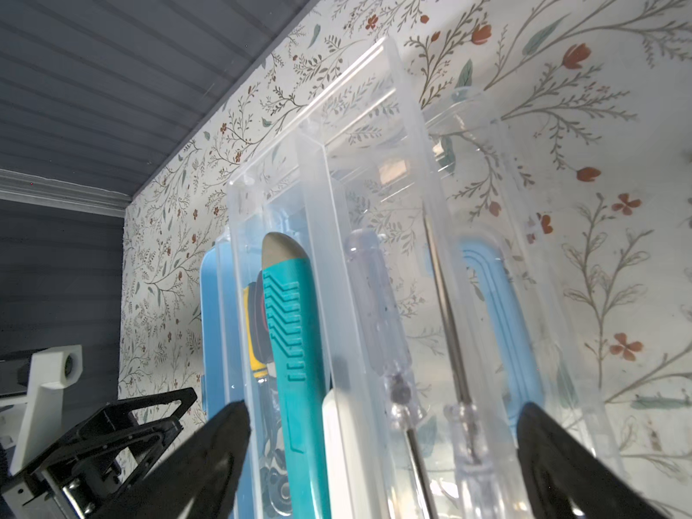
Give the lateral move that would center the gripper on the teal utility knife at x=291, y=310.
left by 1.7 inches
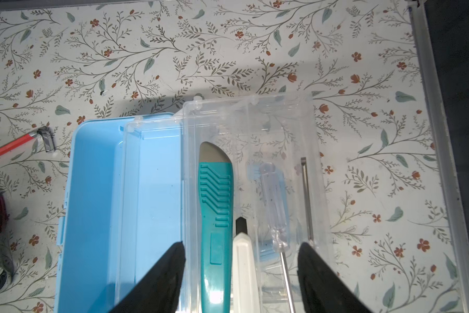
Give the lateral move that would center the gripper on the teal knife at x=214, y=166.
left by 0.9 inches
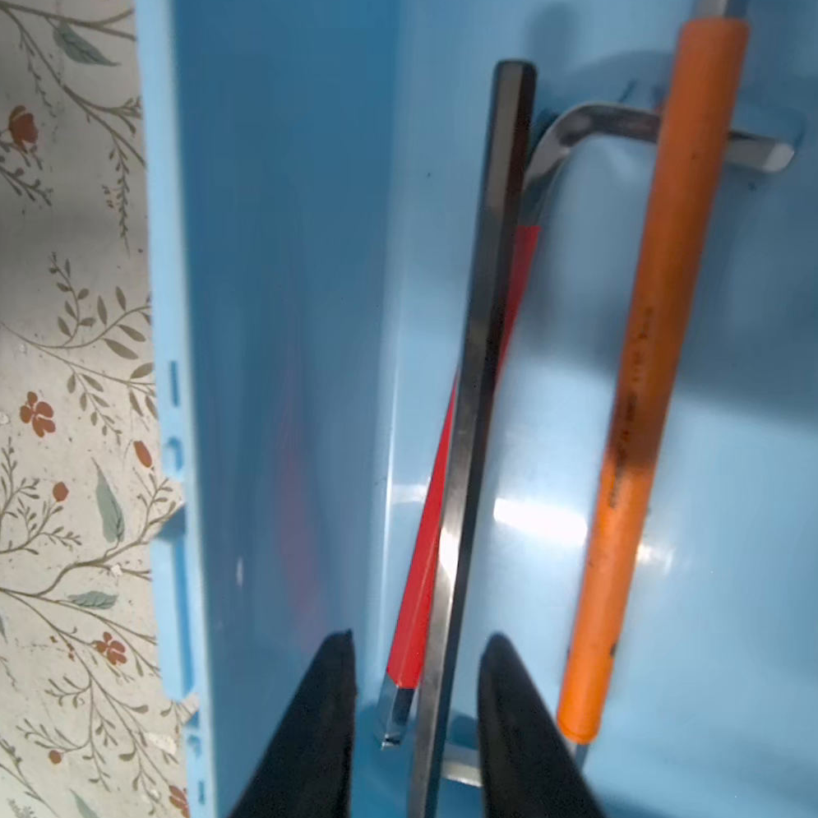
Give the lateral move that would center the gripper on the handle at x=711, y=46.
right by 1.9 inches
